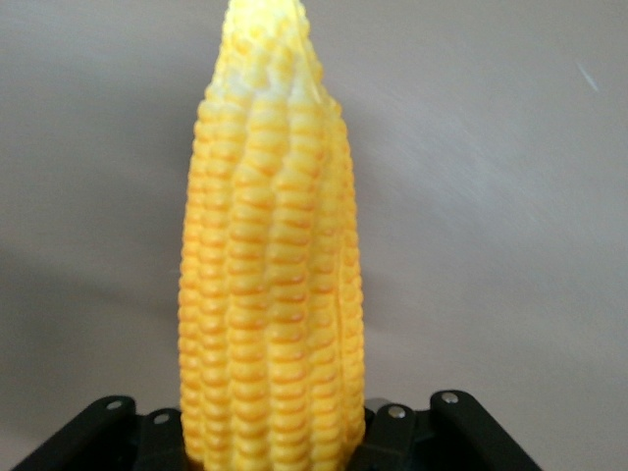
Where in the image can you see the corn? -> (270, 295)
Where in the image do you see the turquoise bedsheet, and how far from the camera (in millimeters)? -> not in frame
